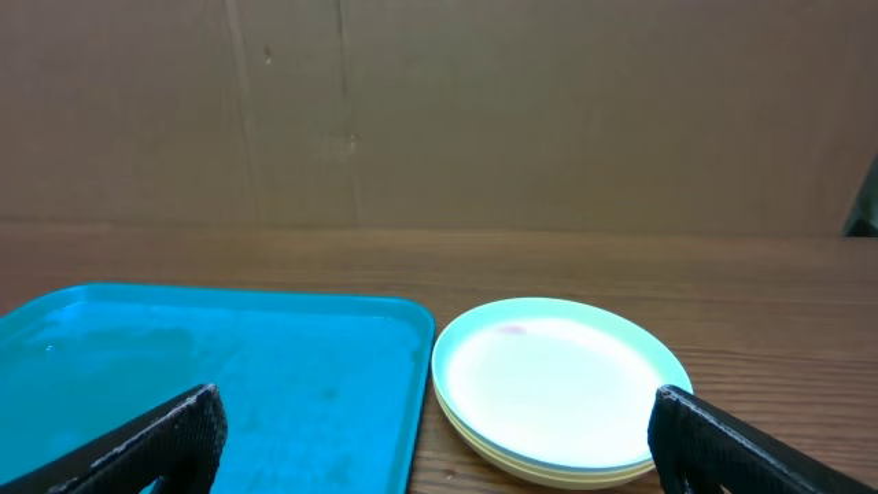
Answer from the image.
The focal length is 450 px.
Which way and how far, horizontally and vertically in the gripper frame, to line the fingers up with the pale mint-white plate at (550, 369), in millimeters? 93 right, 172 down
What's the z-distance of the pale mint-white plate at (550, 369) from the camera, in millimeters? 363
